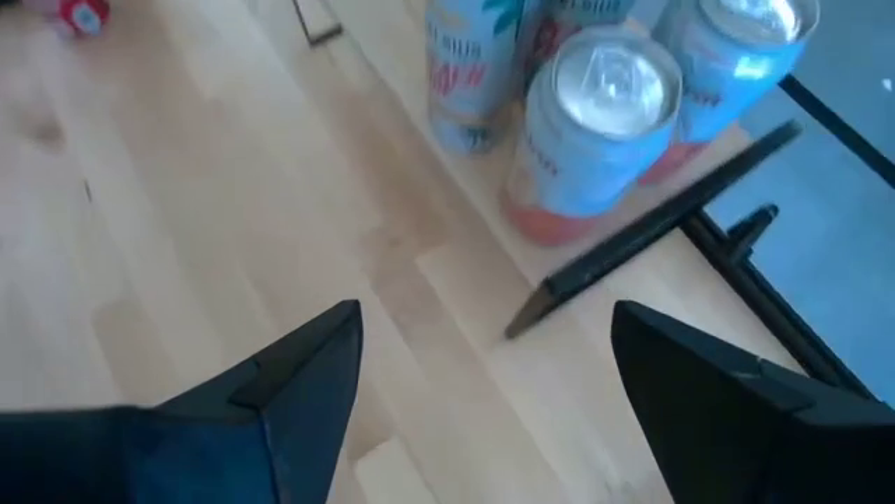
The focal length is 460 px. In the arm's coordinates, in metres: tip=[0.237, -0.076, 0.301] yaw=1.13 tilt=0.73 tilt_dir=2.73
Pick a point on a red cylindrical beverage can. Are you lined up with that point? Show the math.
Red cylindrical beverage can: at (732, 39)
Where the gripper would land if lowered straight down: (468, 404)
Error right in the picture: about 0.113 m
Error up in the picture: about 0.140 m
Picture right, in the arm's axes = (cos(yaw), sin(yaw)) = (cos(1.13), sin(1.13)) = (0.427, 0.904)
Picture up, in the arm's axes = (-sin(yaw), cos(yaw)) = (-0.904, 0.427)
Move = error right * picture right + error up * picture up = 0.113 * (0.427, 0.904) + 0.140 * (-0.904, 0.427) = (-0.078, 0.162) m
Goal = tip + move = (0.237, -0.076) + (-0.078, 0.162) = (0.159, 0.086) m
Distance to move = sqrt((-0.078)^2 + 0.162^2) = 0.180 m
Lined up (within 0.02 m)? 0.180 >= 0.02, so no
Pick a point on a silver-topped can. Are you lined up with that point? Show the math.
Silver-topped can: at (604, 93)
Where the gripper would land if lowered straight down: (468, 404)
Error right in the picture: about 0.051 m
Error up in the picture: about 0.105 m
Picture right, in the arm's axes = (cos(yaw), sin(yaw)) = (cos(1.13), sin(1.13)) = (0.427, 0.904)
Picture up, in the arm's axes = (-sin(yaw), cos(yaw)) = (-0.904, 0.427)
Move = error right * picture right + error up * picture up = 0.051 * (0.427, 0.904) + 0.105 * (-0.904, 0.427) = (-0.073, 0.091) m
Goal = tip + move = (0.237, -0.076) + (-0.073, 0.091) = (0.164, 0.015) m
Distance to move = sqrt((-0.073)^2 + 0.091^2) = 0.117 m
Lined up (within 0.02 m)? 0.117 >= 0.02, so no
